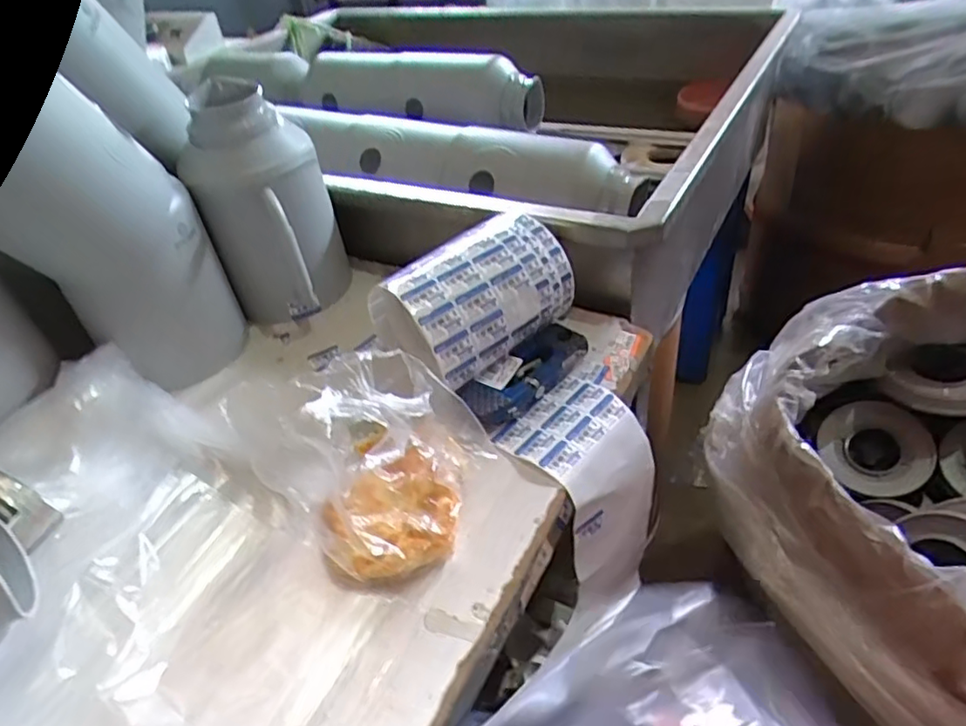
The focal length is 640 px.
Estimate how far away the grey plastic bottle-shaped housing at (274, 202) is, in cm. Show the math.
Opposite edges: (207, 78), (318, 311)
Actual span ≈ 26.0 cm
Apparent span = sqrt((318 - 207)^2 + (311 - 78)^2) = 258 px
Distance = focal length * actual span / apparent span = 640 * 26.0 / 258 = 64.5 cm
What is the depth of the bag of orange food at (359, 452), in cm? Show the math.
Opposite edges: (287, 380), (440, 563)
Actual span ≈ 15.9 cm
Apparent span = sqrt((440 - 287)^2 + (563 - 380)^2) = 239 px
Distance = focal length * actual span / apparent span = 640 * 15.9 / 239 = 42.6 cm
